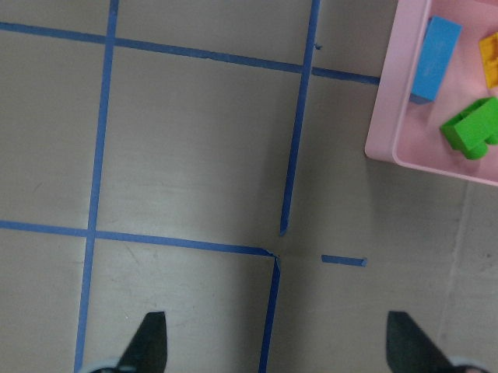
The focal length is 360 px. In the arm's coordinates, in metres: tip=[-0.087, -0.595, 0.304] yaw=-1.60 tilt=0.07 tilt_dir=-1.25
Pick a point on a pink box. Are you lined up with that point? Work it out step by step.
Pink box: at (421, 147)
Where the gripper would land: (245, 213)
Gap right in the image ≈ 0.229 m
Gap up in the image ≈ 0.083 m
Image right, in the arm's axes = (cos(yaw), sin(yaw)) = (cos(-1.60), sin(-1.60)) = (-0.029, -1.000)
Image up, in the arm's axes = (-sin(yaw), cos(yaw)) = (1.000, -0.029)
Move = gap right × image right + gap up × image up = 0.229 × (-0.029, -1.000) + 0.083 × (1.000, -0.029) = (0.076, -0.231) m
Goal = tip + move = (-0.087, -0.595) + (0.076, -0.231) = (-0.011, -0.826) m
Distance to move = √(0.076² + (-0.231)²) = 0.243 m
Lined up (within 0.02 m)? 0.243 ≥ 0.02, so no
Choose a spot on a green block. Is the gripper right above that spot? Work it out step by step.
Green block: at (472, 128)
Where the gripper would land: (245, 213)
Gap right in the image ≈ 0.275 m
Gap up in the image ≈ 0.104 m
Image right, in the arm's axes = (cos(yaw), sin(yaw)) = (cos(-1.60), sin(-1.60)) = (-0.029, -1.000)
Image up, in the arm's axes = (-sin(yaw), cos(yaw)) = (1.000, -0.029)
Move = gap right × image right + gap up × image up = 0.275 × (-0.029, -1.000) + 0.104 × (1.000, -0.029) = (0.096, -0.278) m
Goal = tip + move = (-0.087, -0.595) + (0.096, -0.278) = (0.009, -0.873) m
Distance to move = √(0.096² + (-0.278)²) = 0.294 m
Lined up (within 0.02 m)? 0.294 ≥ 0.02, so no
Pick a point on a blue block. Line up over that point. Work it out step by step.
Blue block: at (443, 31)
Where the gripper would land: (245, 213)
Gap right in the image ≈ 0.233 m
Gap up in the image ≈ 0.217 m
Image right, in the arm's axes = (cos(yaw), sin(yaw)) = (cos(-1.60), sin(-1.60)) = (-0.029, -1.000)
Image up, in the arm's axes = (-sin(yaw), cos(yaw)) = (1.000, -0.029)
Move = gap right × image right + gap up × image up = 0.233 × (-0.029, -1.000) + 0.217 × (1.000, -0.029) = (0.210, -0.239) m
Goal = tip + move = (-0.087, -0.595) + (0.210, -0.239) = (0.123, -0.834) m
Distance to move = √(0.210² + (-0.239)²) = 0.318 m
Lined up to begin with (within 0.02 m)? 0.318 ≥ 0.02, so no
